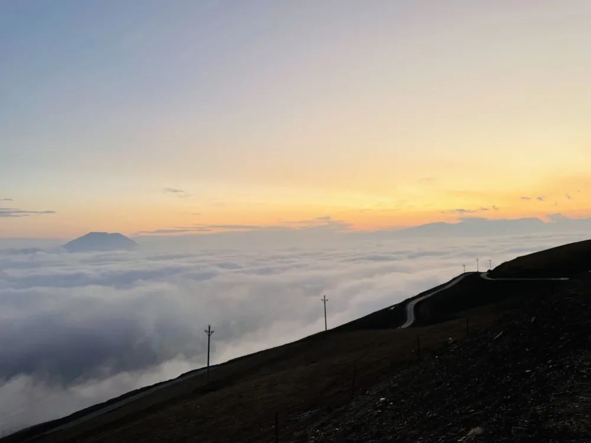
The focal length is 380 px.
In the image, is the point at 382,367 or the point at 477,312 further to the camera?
the point at 477,312

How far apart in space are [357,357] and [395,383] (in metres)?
20.1

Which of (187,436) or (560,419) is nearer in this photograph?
(560,419)

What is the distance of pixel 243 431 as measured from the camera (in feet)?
98.2

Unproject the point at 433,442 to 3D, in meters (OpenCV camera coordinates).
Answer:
(5.34, 8.57, 14.71)

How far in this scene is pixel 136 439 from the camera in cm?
3669

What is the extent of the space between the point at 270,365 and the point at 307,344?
1208cm

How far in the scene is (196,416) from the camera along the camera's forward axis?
37.9 metres

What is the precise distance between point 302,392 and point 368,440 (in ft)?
62.6

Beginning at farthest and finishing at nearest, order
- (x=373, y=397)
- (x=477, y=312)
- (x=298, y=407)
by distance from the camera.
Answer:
(x=477, y=312), (x=298, y=407), (x=373, y=397)

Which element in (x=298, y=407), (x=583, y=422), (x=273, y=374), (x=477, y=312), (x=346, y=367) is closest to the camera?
(x=583, y=422)

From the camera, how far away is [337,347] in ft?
194

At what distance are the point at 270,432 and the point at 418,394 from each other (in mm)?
11880

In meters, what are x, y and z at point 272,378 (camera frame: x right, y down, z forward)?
(-2.77, 18.66, 45.03)

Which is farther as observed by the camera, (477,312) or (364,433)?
(477,312)

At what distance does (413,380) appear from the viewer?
24.8m

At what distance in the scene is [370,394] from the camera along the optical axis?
25891mm

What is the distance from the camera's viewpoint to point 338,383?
34.9 m

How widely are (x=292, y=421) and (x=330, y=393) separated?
5.16m

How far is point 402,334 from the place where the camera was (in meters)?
54.2

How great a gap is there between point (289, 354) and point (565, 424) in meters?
57.7

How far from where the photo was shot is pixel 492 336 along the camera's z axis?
25.5 metres

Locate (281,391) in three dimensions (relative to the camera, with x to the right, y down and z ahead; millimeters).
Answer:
(-1466, 17198, 38469)
